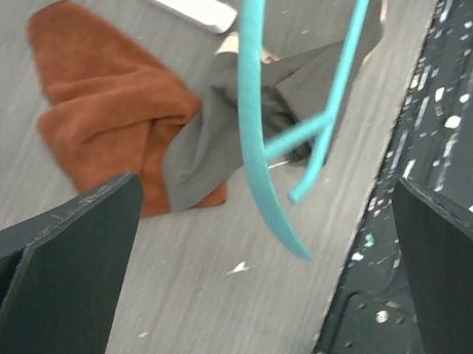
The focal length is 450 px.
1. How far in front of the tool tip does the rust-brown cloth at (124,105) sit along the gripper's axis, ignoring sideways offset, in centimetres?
22.2 centimetres
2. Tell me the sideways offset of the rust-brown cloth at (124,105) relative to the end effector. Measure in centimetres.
Left: 14.2 centimetres
